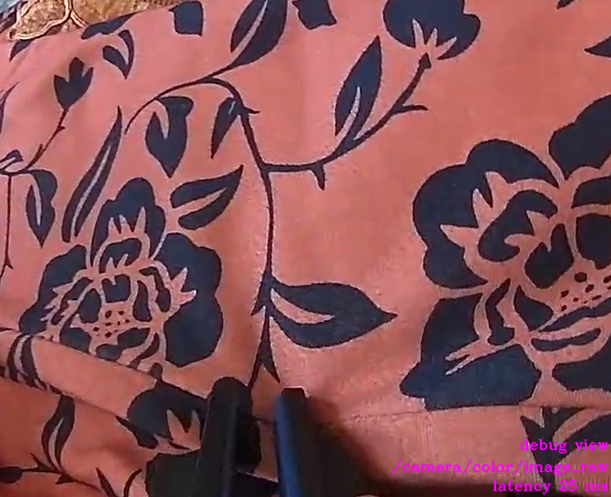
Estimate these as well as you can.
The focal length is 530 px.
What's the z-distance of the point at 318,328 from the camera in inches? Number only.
4.6
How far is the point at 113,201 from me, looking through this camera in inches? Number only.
6.3
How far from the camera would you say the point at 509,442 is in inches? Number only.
3.6
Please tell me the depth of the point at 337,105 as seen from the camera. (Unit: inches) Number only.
5.4
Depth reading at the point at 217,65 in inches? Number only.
6.3
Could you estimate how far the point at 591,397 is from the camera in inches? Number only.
3.4
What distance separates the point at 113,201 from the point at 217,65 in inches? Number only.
2.1
